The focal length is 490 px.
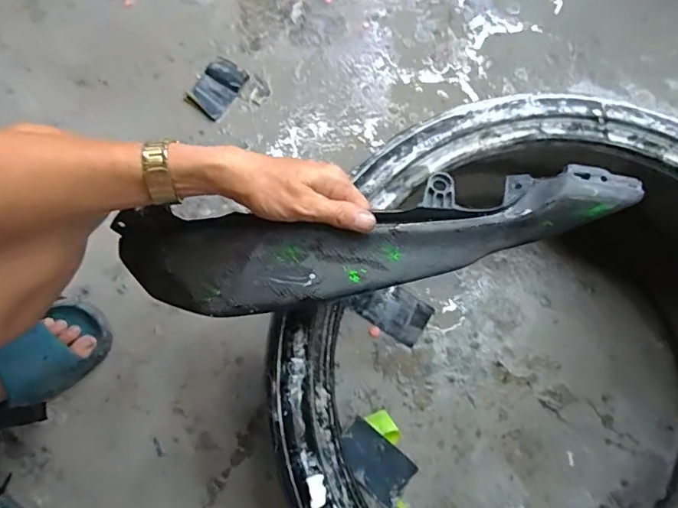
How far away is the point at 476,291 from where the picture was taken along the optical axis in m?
0.74

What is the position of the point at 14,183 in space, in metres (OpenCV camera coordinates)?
(-0.238, -0.052, 0.356)

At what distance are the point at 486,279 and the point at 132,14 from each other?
0.75 m

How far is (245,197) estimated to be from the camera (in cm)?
38.1

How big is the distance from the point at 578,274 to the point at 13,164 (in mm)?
724

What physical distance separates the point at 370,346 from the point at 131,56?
2.050 feet

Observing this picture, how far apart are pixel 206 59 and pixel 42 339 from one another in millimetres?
509

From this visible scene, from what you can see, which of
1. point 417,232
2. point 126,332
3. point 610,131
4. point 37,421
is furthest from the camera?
point 126,332

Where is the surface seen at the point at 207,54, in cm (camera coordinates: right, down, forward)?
(-22.4, -33.9, 82.5)

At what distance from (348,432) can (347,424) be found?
0.01m

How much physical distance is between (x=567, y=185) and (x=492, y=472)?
18.12 inches

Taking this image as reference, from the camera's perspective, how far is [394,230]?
1.324 feet

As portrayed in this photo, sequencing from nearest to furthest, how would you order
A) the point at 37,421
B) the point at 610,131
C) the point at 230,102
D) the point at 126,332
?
the point at 610,131 < the point at 37,421 < the point at 126,332 < the point at 230,102

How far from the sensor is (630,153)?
0.55 m

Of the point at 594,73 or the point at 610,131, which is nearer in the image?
the point at 610,131

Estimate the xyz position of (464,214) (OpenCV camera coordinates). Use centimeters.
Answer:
(10.4, -3.3, 40.2)

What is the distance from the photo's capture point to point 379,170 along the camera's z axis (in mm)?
525

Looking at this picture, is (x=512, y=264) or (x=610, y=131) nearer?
(x=610, y=131)

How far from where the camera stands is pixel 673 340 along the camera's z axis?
27.93 inches

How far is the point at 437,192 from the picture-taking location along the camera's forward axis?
40.5 cm

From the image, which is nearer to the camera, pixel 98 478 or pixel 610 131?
pixel 610 131

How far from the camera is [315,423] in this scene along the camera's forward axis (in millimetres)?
457

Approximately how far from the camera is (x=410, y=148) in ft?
1.74
